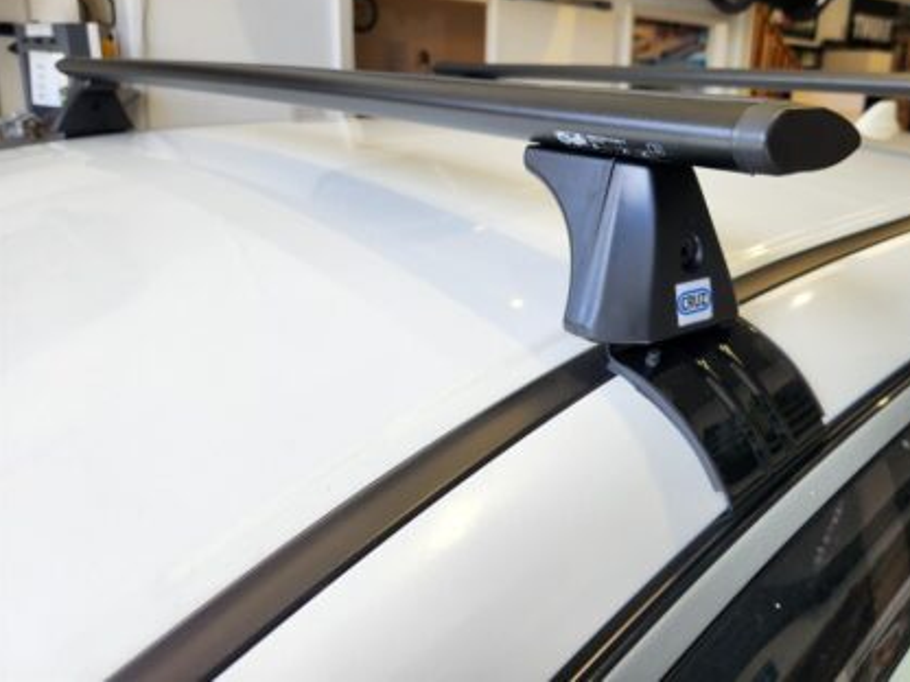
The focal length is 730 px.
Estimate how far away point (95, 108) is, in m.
1.10
